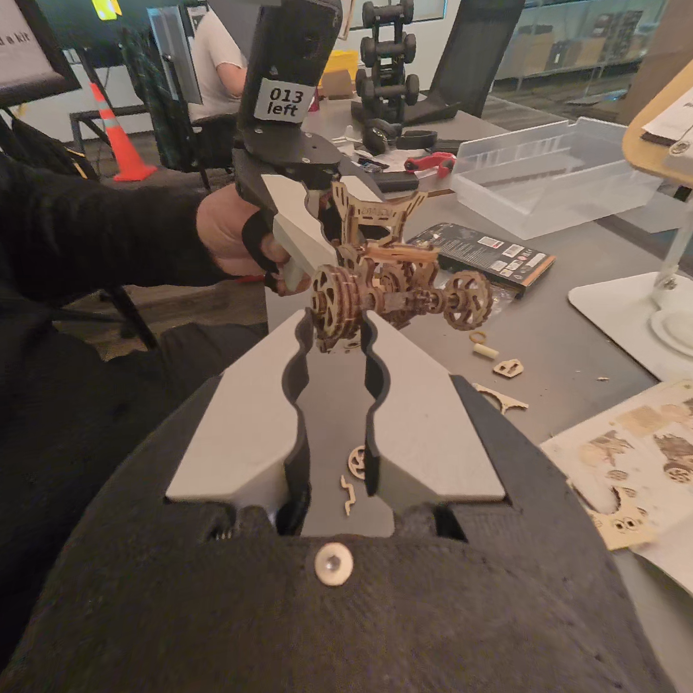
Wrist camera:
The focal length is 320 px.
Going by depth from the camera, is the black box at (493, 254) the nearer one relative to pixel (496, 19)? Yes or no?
yes
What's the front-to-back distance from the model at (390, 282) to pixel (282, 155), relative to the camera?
around 5.5 cm
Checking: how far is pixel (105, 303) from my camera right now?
around 163.1 cm
